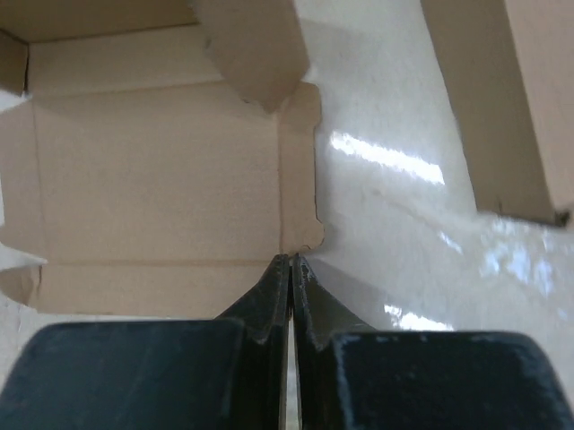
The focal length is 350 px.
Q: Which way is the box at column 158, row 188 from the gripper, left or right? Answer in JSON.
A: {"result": "left"}
